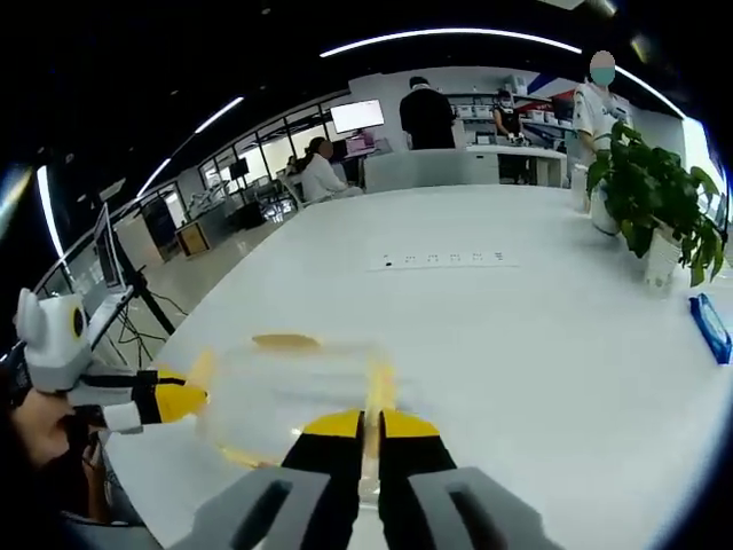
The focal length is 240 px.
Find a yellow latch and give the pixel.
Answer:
(379, 384)

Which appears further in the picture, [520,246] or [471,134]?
[471,134]

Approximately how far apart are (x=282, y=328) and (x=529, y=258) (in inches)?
16.07

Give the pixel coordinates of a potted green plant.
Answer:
[653, 201]

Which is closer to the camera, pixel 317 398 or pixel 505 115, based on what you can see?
pixel 317 398

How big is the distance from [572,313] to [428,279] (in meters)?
0.216

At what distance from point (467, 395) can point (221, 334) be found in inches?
15.34

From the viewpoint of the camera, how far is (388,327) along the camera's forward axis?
11.67 inches

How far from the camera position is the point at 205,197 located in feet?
12.827

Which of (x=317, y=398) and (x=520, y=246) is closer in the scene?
(x=317, y=398)

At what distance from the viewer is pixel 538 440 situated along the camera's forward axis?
14.2cm

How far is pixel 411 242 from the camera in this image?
0.450m

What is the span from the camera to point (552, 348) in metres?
0.206

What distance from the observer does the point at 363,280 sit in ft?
1.265

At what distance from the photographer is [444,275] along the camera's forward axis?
0.349m

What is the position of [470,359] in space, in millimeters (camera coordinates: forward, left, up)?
(232, -106, -70)

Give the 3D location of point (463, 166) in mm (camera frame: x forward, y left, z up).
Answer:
(812, -373, 497)

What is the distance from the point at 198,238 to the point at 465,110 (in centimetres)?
545.3

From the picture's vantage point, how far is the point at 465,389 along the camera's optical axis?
20.7cm
